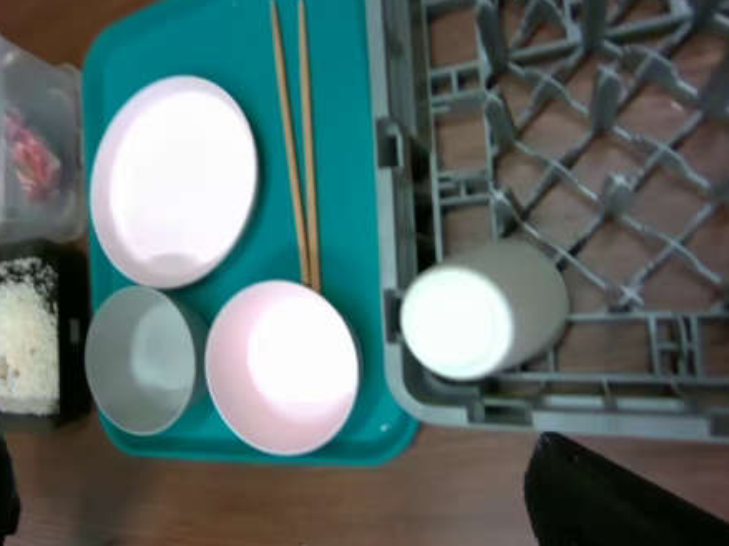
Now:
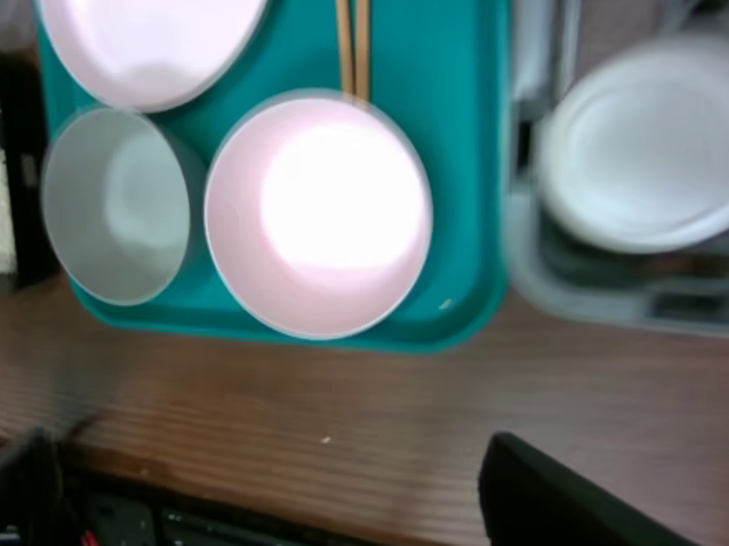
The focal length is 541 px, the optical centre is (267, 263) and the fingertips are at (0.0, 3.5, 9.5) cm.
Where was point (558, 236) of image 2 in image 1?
[427, 371]
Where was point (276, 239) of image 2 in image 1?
[259, 382]
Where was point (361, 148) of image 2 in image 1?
[312, 318]
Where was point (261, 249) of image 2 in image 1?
[248, 390]
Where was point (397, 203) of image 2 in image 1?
[338, 355]
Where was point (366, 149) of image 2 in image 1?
[316, 318]
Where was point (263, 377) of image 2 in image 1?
[252, 495]
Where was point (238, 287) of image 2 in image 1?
[231, 419]
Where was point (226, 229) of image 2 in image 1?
[222, 375]
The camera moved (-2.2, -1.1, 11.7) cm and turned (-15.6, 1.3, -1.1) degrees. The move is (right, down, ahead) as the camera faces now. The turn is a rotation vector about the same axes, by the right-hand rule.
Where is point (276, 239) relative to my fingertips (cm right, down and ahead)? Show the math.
Match in image 1: (259, 382)
Lens distortion: small
Corrected for the turn = (259, 382) rotated by (15.6, -1.3, 1.1) degrees = (246, 233)
Disparity in x = 246 − 276 = -30 px
Pixels from centre = 246 − 267 = -21 px
Depth = (focal length × move right − pixels from centre × move ahead) ÷ disparity = (541 × (-2.2) − (-21) × 11.7) ÷ (-30) = (-1190.2 − (-245.7)) ÷ (-30) = -944.5 ÷ (-30) = 31.5 cm
Right of the camera = (x − centre x) × depth ÷ focal length = (276 − 267) × 31.5 ÷ 541 = 0.5 cm
Down from the camera = (y − centre y) × depth ÷ focal length = (239 − 263) × 31.5 ÷ 541 = -1.4 cm
From the fingertips = (right, down, depth) − fingertips = (0.5, -1.4, 31.5) − (0.0, 3.5, 9.5) = (0.5, -4.9, 22.0) cm
Between the fingers? no
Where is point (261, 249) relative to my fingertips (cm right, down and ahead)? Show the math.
Match in image 1: (248, 390)
Lens distortion: small
Corrected for the turn = (248, 390) rotated by (15.6, -1.3, 1.1) degrees = (235, 240)
Disparity in x = 235 − 261 = -26 px
Pixels from centre = 235 − 267 = -32 px
Depth = (focal length × move right − pixels from centre × move ahead) ÷ disparity = (541 × (-2.2) − (-32) × 11.7) ÷ (-26) = (-1190.2 − (-374.4)) ÷ (-26) = -815.8 ÷ (-26) = 31.4 cm
Right of the camera = (x − centre x) × depth ÷ focal length = (261 − 267) × 31.4 ÷ 541 = -0.3 cm
Down from the camera = (y − centre y) × depth ÷ focal length = (249 − 263) × 31.4 ÷ 541 = -0.8 cm
From the fingertips = (right, down, depth) − fingertips = (-0.3, -0.8, 31.4) − (0.0, 3.5, 9.5) = (-0.3, -4.3, 21.9) cm
Between the fingers? no
